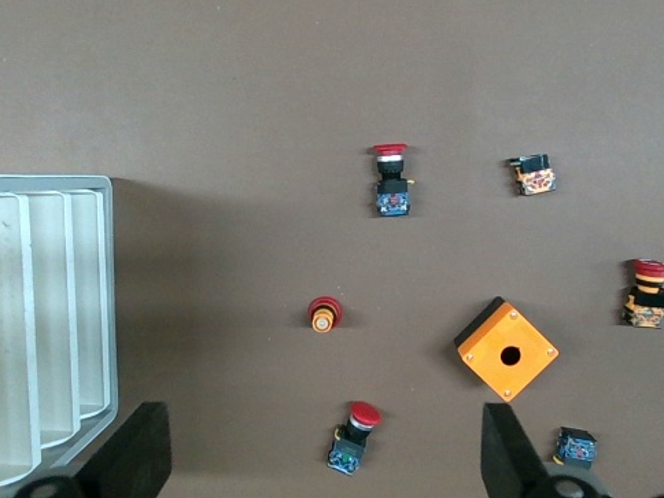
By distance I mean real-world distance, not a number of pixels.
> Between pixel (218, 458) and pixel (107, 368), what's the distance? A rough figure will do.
Approx. 170mm.
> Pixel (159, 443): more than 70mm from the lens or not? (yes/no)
Yes.
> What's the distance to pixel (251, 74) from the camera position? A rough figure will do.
Approx. 592mm.
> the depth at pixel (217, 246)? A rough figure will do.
Approx. 621mm.
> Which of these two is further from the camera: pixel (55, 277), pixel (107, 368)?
Pixel (107, 368).
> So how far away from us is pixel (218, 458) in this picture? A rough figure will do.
Approx. 656mm.
